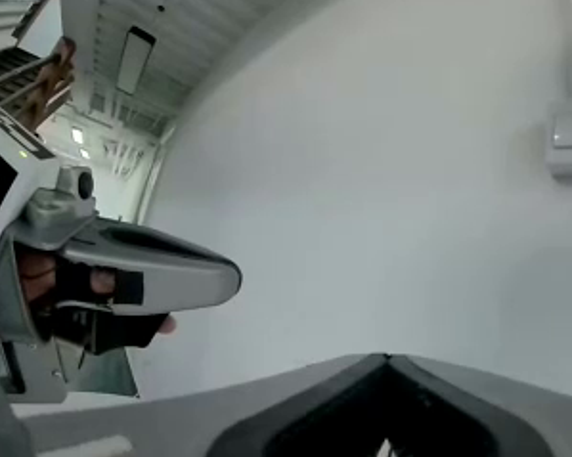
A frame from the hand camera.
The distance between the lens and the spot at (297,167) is 28.0 in.
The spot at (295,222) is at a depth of 25.9 in.
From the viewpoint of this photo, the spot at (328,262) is 21.1 in away.
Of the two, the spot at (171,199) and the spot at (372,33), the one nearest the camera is the spot at (372,33).
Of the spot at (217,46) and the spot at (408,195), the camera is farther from the spot at (217,46).
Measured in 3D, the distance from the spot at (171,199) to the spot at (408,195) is 66.2 in.
